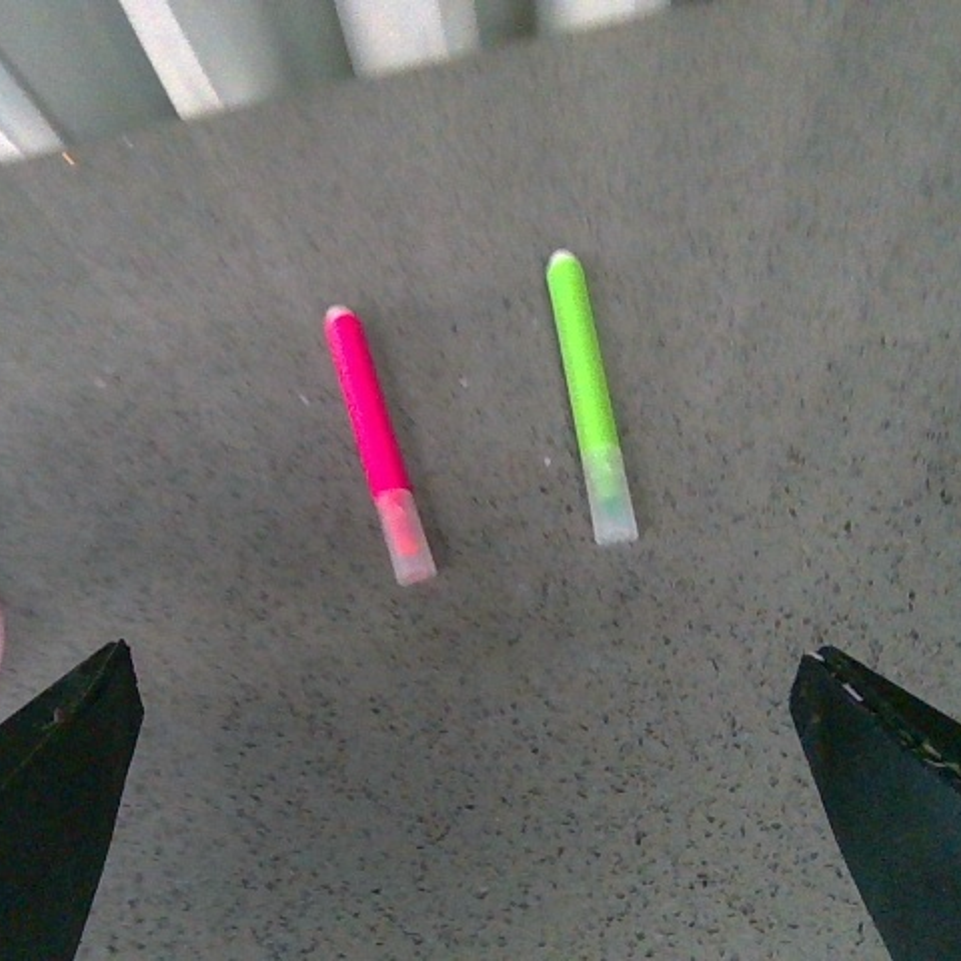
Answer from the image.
In this image, the pink pen at (347, 339) sits on the gripper's left.
The axial distance from the jaws to the pink pen at (347, 339) is 26.2 cm.
